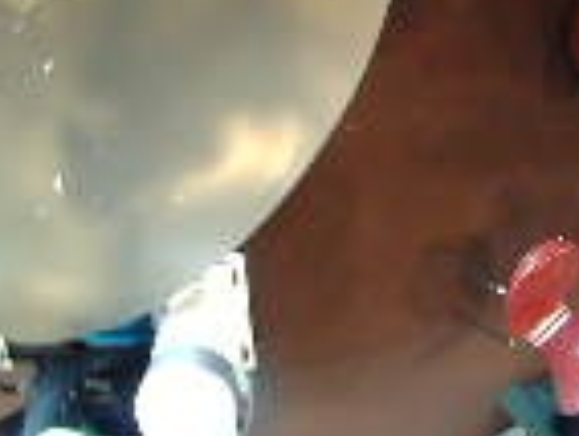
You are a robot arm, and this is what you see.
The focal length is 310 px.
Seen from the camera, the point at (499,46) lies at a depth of 99.0 centimetres.
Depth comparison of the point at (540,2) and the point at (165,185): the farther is the point at (540,2).
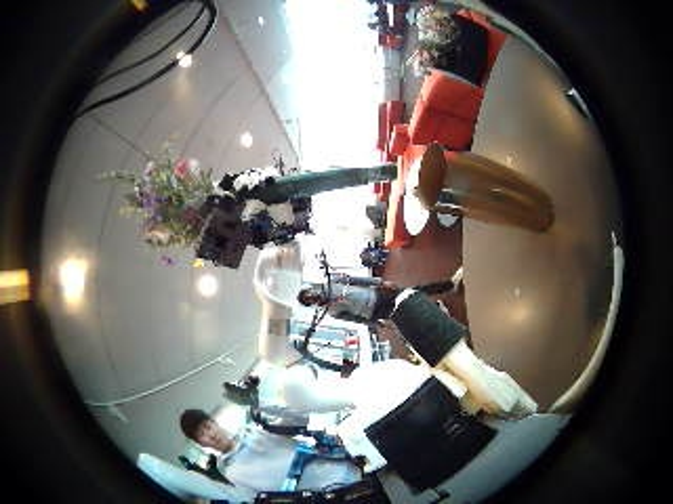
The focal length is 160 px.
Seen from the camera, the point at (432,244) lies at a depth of 209.8 centimetres.
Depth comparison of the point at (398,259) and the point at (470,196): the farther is the point at (398,259).
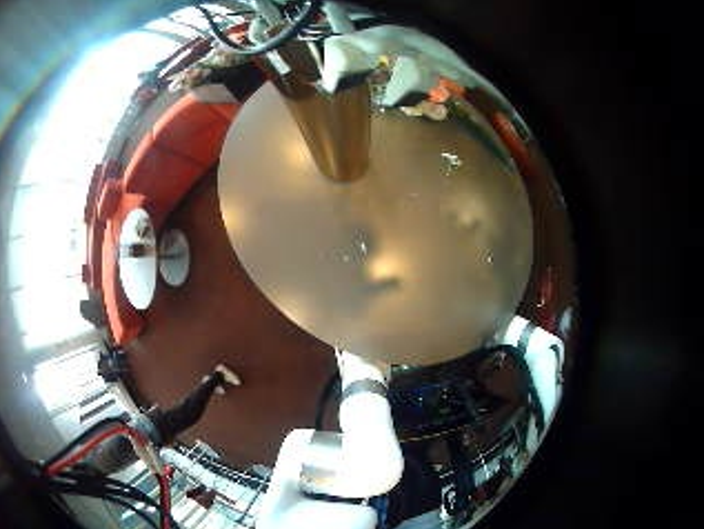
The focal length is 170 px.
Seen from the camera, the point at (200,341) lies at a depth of 106.7 centimetres.
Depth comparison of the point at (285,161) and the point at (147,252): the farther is the point at (147,252).
